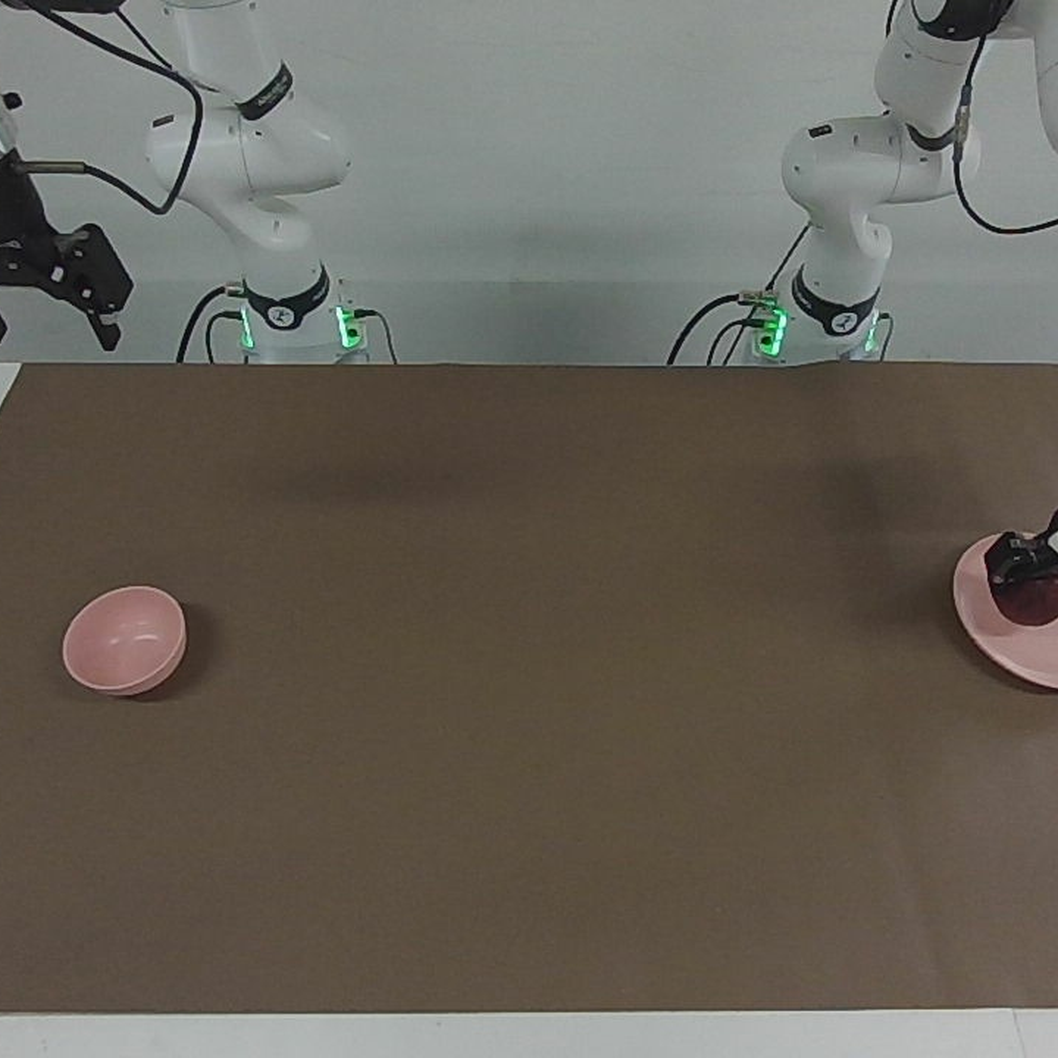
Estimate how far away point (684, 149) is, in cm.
168.2
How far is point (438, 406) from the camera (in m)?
1.20
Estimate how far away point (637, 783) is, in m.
0.90
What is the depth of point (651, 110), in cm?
161.8
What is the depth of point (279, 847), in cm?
85.6
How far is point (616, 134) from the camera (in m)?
1.66
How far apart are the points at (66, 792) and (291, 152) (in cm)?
76.9
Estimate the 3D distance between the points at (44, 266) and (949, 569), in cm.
93.9
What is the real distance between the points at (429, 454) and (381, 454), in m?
0.06
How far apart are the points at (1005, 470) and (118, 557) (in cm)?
108.6
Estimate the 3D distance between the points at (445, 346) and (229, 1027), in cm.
154.1
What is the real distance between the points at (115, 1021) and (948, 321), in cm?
200.1
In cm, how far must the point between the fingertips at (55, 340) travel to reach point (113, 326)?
5.9
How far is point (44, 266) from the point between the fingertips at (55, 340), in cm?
8.9
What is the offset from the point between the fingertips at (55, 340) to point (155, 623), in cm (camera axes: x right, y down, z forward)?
-3.5, 25.1, 26.5
